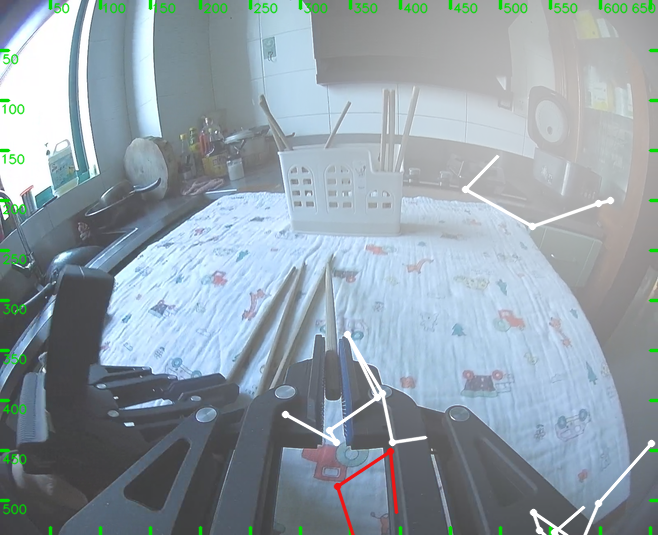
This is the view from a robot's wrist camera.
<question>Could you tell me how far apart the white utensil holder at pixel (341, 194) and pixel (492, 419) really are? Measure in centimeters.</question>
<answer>34.8</answer>
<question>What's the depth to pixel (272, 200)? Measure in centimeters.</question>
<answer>59.5</answer>
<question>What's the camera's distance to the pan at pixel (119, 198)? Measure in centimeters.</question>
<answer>68.3</answer>
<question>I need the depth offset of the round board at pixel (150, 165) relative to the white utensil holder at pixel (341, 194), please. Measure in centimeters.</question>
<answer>37.3</answer>
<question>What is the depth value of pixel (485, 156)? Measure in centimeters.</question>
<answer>92.3</answer>
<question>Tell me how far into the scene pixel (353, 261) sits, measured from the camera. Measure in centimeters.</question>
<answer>34.0</answer>
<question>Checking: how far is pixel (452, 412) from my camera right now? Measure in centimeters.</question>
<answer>6.1</answer>
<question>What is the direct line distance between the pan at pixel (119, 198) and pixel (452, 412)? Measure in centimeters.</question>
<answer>109.4</answer>
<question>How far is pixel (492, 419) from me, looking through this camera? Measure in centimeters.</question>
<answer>14.7</answer>
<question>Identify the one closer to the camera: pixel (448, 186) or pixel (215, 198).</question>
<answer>pixel (448, 186)</answer>
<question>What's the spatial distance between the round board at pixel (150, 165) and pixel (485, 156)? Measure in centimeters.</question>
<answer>145.9</answer>
